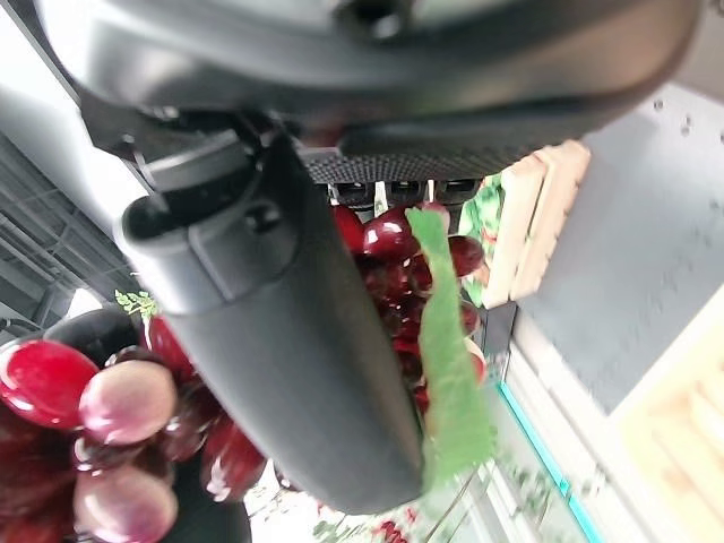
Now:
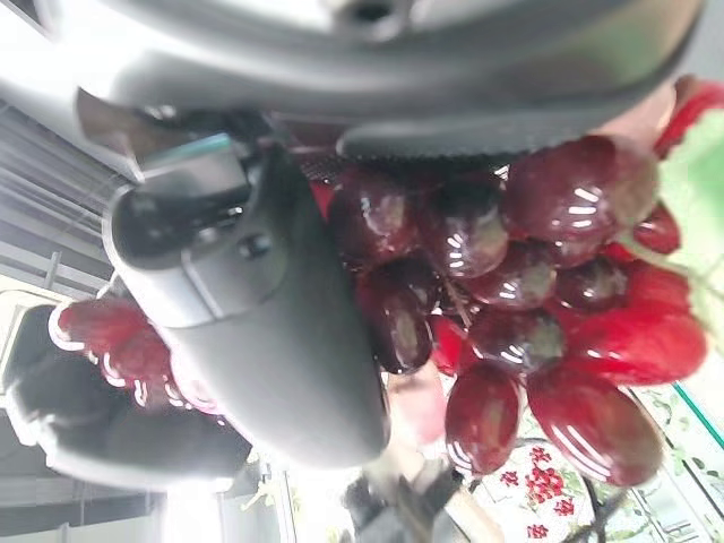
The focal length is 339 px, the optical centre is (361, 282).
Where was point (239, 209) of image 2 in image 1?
moved
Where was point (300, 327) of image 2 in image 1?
moved
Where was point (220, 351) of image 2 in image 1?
moved
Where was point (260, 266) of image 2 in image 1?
moved
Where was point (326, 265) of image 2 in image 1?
moved
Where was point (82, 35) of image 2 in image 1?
on the gripper
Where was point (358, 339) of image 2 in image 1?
moved
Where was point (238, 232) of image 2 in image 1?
moved
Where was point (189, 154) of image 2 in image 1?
moved
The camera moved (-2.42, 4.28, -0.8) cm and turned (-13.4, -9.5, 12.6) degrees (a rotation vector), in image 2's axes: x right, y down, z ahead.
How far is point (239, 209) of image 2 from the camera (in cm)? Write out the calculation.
Same point in image 1: it moved, so can't triangulate
Depth: about 6.0 cm
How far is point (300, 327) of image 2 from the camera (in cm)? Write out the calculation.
Same point in image 1: it moved, so can't triangulate
Depth: about 6.6 cm
